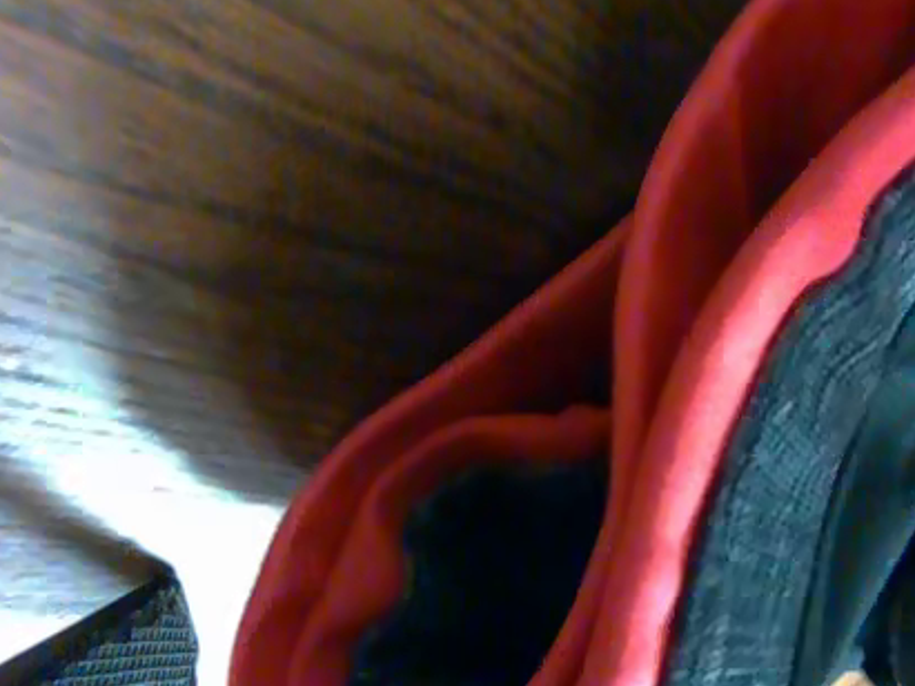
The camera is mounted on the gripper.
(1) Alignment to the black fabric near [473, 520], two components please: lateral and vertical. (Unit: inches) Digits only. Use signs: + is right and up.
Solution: -0.3, 0.6
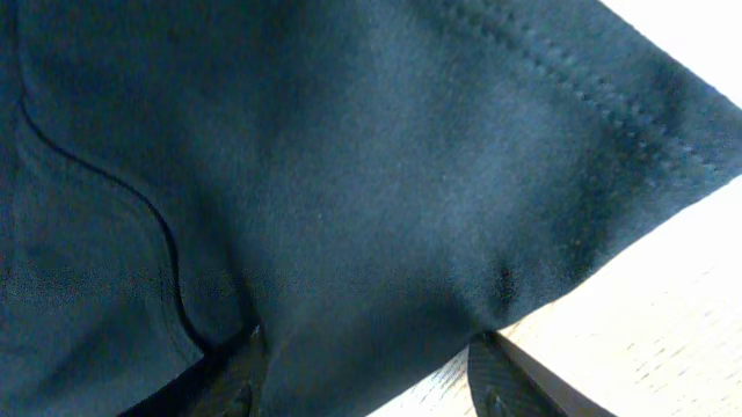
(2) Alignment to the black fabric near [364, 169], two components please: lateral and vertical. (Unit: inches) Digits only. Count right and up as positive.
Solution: 0.0, 1.8
